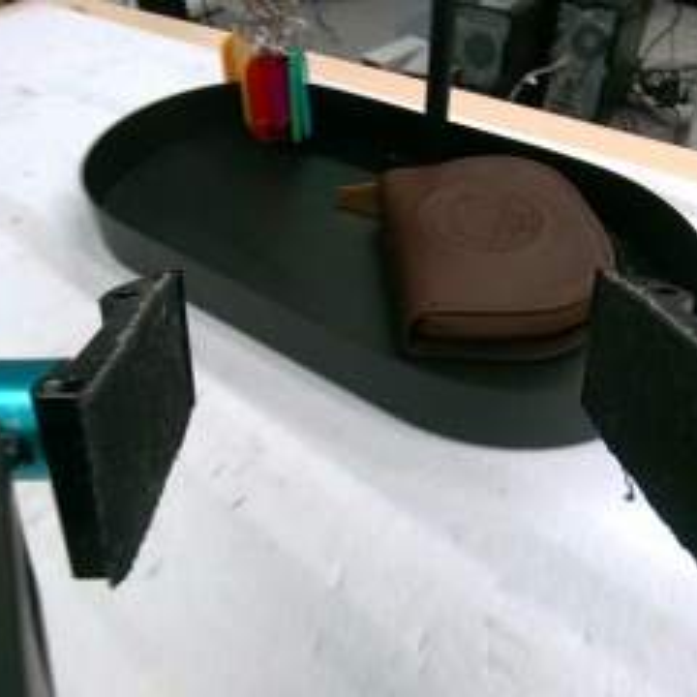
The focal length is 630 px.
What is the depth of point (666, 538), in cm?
18.7
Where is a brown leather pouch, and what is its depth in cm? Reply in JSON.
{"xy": [498, 239], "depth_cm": 24.4}
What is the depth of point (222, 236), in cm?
30.6
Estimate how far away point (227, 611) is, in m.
0.18
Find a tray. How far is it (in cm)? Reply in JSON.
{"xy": [210, 198], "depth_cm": 32.9}
